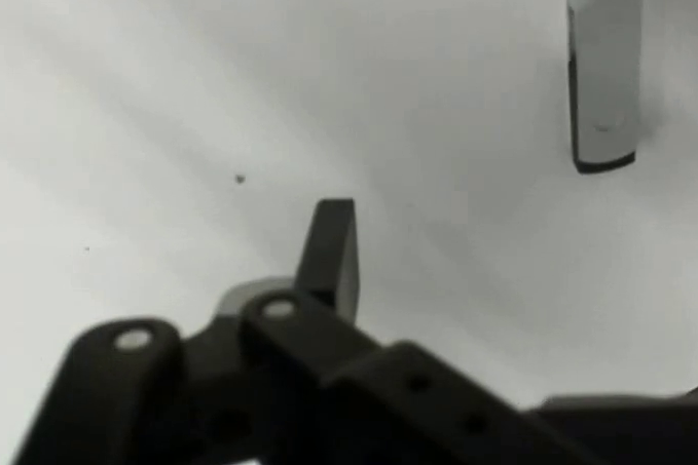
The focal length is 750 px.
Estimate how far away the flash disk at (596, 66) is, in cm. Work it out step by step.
True span ≈ 2.1 cm
Opposite edges: (567, 66), (639, 66)
Span in pixels = 639 - 567 = 72 px
Distance = focal length * true span / span in pixels = 750 * 2.1 / 72 = 21.9 cm
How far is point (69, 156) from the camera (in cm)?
21.3
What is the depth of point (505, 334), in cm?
27.4
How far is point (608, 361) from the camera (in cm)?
29.1
